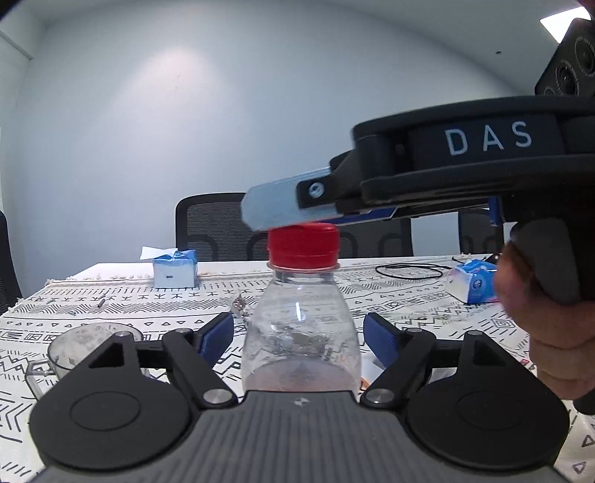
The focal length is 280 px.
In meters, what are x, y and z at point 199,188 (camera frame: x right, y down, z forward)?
(-0.632, -0.409, 1.626)

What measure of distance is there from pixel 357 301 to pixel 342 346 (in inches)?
17.84

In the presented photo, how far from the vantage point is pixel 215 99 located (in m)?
1.579

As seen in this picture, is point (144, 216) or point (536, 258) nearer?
point (536, 258)

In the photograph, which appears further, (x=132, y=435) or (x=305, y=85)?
(x=305, y=85)

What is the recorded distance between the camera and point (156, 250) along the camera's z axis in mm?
658

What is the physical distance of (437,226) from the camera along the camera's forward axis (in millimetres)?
1998

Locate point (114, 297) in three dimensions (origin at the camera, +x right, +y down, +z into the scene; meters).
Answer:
(-0.408, 0.097, 0.505)

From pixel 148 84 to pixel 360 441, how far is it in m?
2.126

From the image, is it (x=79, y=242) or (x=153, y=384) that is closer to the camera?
(x=153, y=384)

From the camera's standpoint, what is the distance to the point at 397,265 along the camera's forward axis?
3.071ft

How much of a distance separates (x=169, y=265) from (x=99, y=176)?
141.5 cm

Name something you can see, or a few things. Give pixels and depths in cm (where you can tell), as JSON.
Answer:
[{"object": "blue tissue box", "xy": [175, 269], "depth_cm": 60.5}, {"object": "patterned tablecloth", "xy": [391, 297], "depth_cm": 57.8}, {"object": "clear bottle", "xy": [301, 334]}, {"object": "blue packet", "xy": [472, 281], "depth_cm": 50.5}, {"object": "black cable", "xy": [409, 270]}, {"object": "clear cup", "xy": [80, 347]}]

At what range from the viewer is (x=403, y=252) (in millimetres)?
1325

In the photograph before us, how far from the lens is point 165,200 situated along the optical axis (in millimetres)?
1576

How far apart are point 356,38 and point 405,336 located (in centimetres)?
245.4

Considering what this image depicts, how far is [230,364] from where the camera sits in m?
0.313

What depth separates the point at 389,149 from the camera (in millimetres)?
65
